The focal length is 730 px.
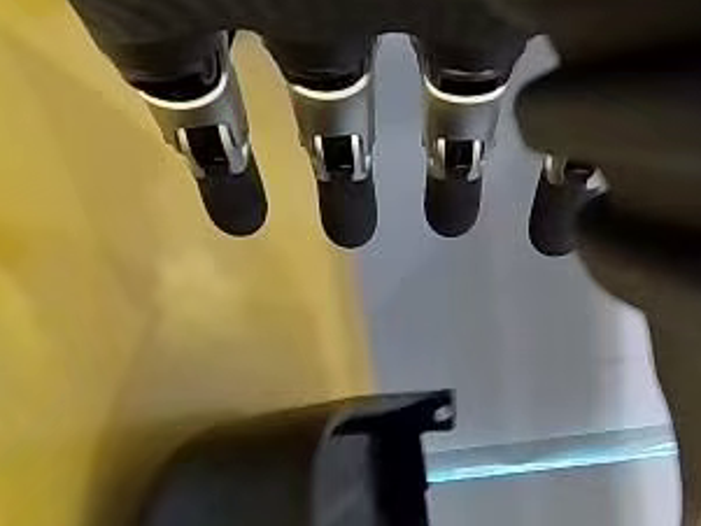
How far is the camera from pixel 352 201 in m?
0.188

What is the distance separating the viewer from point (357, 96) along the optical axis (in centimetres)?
15.8

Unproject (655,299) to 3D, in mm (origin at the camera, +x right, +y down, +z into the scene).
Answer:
(25, 3, 60)

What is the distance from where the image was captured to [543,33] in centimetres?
6.5

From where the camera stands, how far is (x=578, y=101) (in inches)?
2.40

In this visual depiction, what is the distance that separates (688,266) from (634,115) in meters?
0.012

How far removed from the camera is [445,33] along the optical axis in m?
0.095

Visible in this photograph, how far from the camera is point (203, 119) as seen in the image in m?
0.143

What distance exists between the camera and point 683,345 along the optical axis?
6.0 centimetres

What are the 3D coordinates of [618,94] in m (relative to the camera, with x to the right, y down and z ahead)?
(0.020, -0.012, 0.058)

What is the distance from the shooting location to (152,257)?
203 millimetres

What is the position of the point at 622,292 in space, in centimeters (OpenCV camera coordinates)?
(2.4, 0.3, 6.4)

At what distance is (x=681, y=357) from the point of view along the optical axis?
0.199ft
